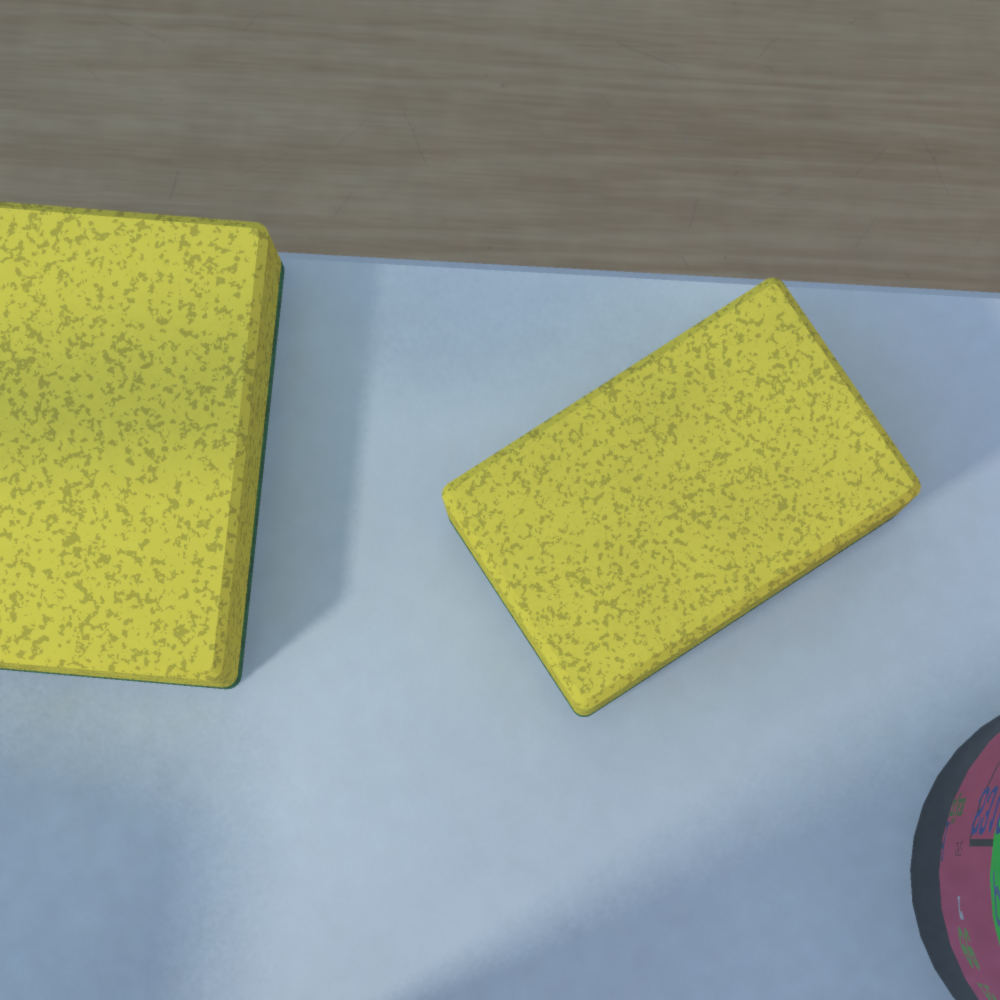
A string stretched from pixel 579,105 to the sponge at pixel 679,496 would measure 30.5 inches.
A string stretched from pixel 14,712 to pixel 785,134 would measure 31.3 inches.
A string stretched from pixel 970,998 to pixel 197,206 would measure 33.1 inches.
